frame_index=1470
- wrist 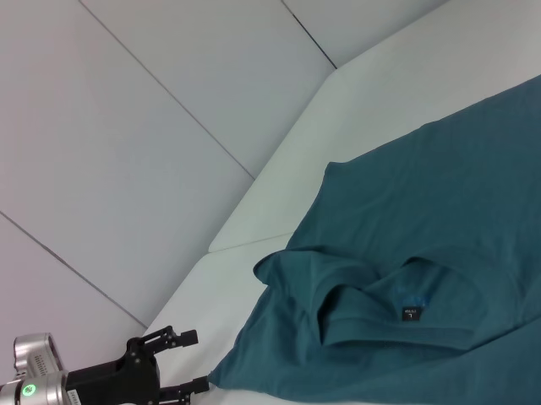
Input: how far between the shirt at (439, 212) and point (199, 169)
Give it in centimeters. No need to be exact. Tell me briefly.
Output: That's roughly 62 centimetres.
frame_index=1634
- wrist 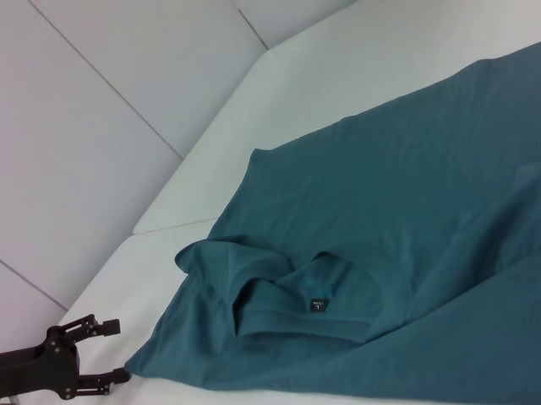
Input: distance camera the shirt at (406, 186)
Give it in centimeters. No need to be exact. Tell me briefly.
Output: It's about 51 centimetres away.
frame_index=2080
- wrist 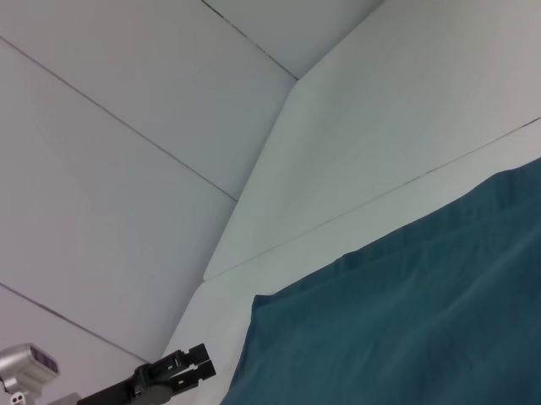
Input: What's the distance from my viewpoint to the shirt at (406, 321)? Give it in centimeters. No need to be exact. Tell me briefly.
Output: That's 42 centimetres.
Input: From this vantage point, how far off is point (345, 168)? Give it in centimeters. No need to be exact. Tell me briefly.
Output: The depth is 72 centimetres.
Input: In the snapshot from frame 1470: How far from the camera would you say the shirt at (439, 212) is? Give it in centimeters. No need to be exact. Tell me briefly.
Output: Its depth is about 52 centimetres.
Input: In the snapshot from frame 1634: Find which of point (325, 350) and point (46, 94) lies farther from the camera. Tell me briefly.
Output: Point (46, 94) is further away.
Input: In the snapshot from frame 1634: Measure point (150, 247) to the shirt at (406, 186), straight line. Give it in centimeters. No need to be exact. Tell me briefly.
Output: Straight line: 49 centimetres.
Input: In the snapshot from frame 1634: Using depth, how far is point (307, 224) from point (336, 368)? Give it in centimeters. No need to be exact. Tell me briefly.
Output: approx 21 centimetres
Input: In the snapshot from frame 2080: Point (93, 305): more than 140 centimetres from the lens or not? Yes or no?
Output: no
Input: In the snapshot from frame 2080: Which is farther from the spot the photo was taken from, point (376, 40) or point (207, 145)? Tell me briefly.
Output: That would be point (207, 145).
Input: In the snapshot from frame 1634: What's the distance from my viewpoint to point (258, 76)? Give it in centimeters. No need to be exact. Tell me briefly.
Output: 115 centimetres, roughly.
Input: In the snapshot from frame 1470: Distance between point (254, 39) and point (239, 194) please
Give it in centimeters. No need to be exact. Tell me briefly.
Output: Approximately 34 centimetres.
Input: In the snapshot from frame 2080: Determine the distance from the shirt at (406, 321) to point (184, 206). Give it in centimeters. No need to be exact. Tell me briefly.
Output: Around 71 centimetres, point to point.
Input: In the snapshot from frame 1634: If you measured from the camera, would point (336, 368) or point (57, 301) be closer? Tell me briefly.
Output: The nearer one is point (336, 368).
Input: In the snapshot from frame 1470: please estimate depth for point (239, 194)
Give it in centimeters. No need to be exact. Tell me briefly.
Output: About 110 centimetres.
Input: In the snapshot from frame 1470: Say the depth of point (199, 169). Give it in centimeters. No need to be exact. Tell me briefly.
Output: The camera is 105 centimetres from point (199, 169).
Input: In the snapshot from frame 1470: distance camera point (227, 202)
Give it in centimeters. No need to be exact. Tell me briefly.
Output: Its depth is about 108 centimetres.
